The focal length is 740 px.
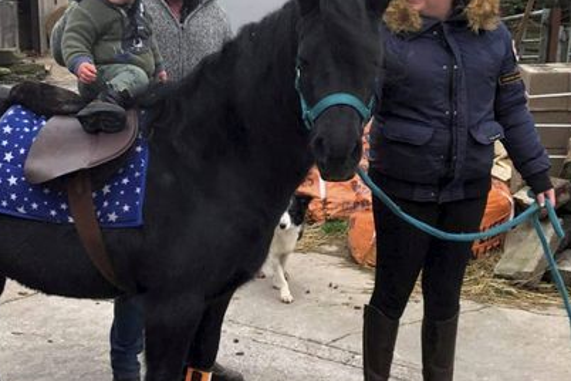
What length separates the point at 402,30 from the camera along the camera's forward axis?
2.72m

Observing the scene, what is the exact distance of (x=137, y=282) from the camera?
2.43 meters

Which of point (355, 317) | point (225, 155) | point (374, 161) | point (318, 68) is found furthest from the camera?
point (355, 317)

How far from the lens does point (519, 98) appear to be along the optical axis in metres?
2.84

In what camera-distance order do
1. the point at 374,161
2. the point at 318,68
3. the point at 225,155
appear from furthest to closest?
1. the point at 374,161
2. the point at 225,155
3. the point at 318,68

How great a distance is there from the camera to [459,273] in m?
2.92

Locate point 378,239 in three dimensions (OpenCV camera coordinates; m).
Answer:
(0.36, 0.19, 2.94)

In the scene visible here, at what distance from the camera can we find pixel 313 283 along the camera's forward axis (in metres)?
4.73

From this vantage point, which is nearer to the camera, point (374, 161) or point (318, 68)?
point (318, 68)

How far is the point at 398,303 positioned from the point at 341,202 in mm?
3022

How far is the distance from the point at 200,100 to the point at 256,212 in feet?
1.34

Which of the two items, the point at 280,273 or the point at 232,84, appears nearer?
the point at 232,84

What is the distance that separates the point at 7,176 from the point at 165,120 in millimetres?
550

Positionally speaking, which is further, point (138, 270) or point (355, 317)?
point (355, 317)

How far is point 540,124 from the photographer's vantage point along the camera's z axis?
5383 millimetres

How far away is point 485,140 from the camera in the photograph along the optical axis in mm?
2705

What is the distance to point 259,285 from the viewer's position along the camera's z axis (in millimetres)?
4682

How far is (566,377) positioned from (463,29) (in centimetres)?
169

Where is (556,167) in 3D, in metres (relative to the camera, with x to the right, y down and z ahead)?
(1.89, -0.17, 5.27)

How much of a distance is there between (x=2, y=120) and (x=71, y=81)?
13963 mm

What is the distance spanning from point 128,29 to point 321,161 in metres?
1.20

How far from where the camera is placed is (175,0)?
10.0 ft

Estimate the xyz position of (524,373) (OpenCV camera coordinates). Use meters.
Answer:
(1.08, 0.83, 3.45)
